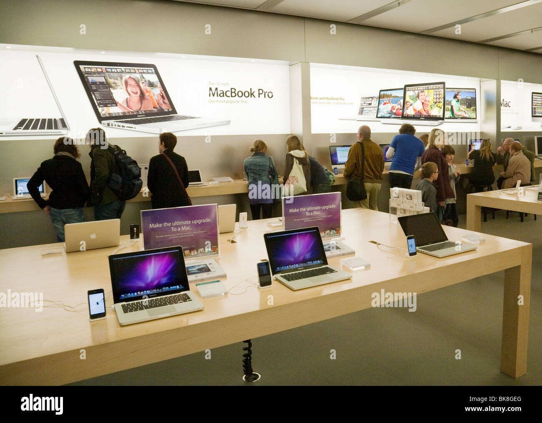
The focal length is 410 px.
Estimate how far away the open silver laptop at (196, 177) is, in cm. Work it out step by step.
Edges: (196, 169), (196, 186)
Physical size ≈ 21.6 cm
Size in pixels = 186 − 169 = 17 px
Depth = focal length × physical size ÷ size in pixels = 410 × 21.6 ÷ 17 = 520.9 cm
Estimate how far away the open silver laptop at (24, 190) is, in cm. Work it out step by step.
Edges: (13, 188), (45, 186)
Physical size ≈ 36.3 cm
Size in pixels = √((45 − 13)² + (188 − 186)²) = 32 px
Depth = focal length × physical size ÷ size in pixels = 410 × 36.3 ÷ 32 = 465.1 cm
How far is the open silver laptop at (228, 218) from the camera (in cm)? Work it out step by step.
Edges: (226, 204), (226, 233)
Physical size ≈ 23.3 cm
Size in pixels = 233 − 204 = 29 px
Depth = focal length × physical size ÷ size in pixels = 410 × 23.3 ÷ 29 = 329.4 cm
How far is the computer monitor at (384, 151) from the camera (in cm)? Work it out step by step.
Edges: (384, 144), (386, 161)
Physical size ≈ 31.6 cm
Size in pixels = √((386 − 384)² + (161 − 144)²) = 17 px
Depth = focal length × physical size ÷ size in pixels = 410 × 31.6 ÷ 17 = 762.1 cm
